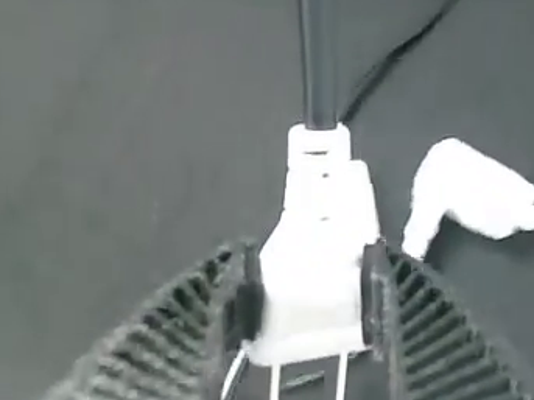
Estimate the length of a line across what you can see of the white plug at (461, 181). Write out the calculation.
Real size: about 4.3 cm
Edges: (451, 139), (475, 231)
Size in the image = sqrt((475 - 451)^2 + (231 - 139)^2) = 95 px
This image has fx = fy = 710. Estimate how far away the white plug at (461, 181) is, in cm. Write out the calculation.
Depth = focal length * real size / size in the image = 710 * 4.3 / 95 = 32.1 cm
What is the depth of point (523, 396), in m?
0.091
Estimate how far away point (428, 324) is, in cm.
10.7
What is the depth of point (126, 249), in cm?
33.8
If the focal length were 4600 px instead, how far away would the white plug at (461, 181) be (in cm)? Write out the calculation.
Depth = focal length * real size / size in the image = 4600 * 4.3 / 95 = 208.2 cm
